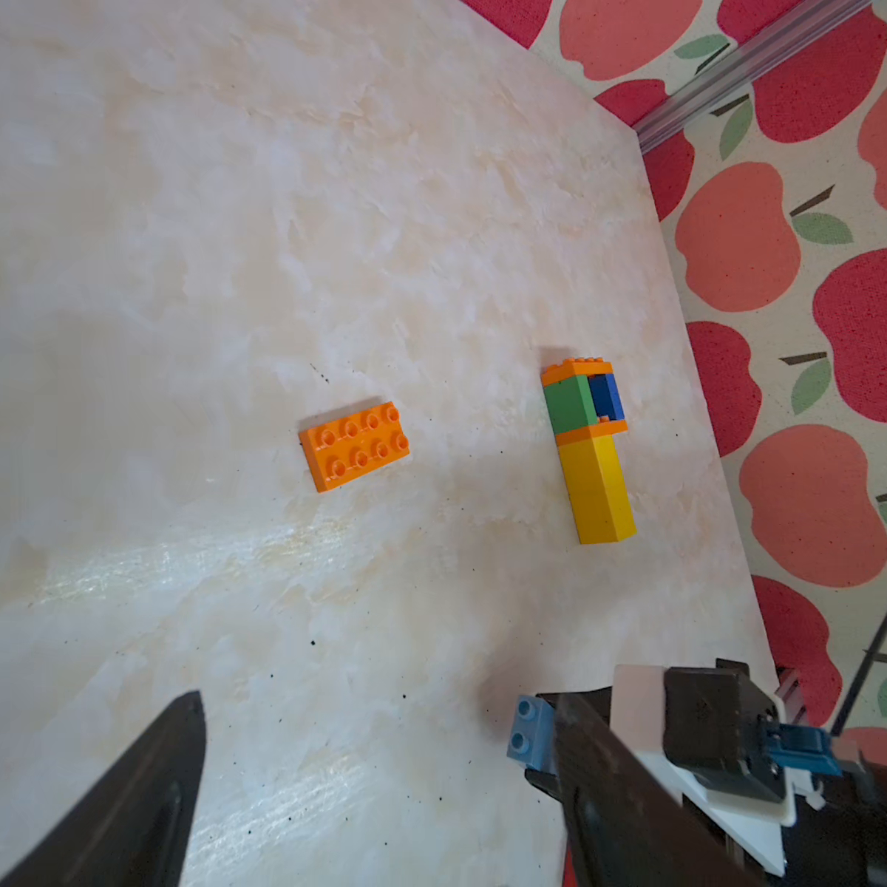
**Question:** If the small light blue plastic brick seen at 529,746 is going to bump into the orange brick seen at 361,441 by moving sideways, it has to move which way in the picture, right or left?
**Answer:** left

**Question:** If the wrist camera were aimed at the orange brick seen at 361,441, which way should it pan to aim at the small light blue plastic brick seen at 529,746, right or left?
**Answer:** right

